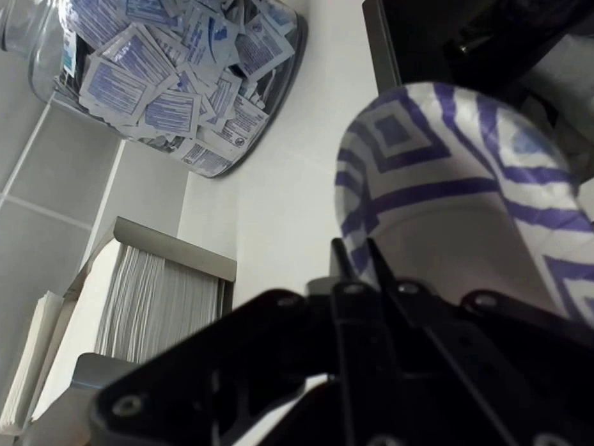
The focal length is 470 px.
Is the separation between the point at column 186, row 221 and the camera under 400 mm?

nope

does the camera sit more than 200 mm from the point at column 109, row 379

yep

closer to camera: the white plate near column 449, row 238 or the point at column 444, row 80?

the white plate near column 449, row 238

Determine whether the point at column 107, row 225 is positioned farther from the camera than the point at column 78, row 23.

yep

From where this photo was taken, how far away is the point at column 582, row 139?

approximately 456 mm

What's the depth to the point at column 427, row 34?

approximately 414 mm

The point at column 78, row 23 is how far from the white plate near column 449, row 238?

approximately 381 mm

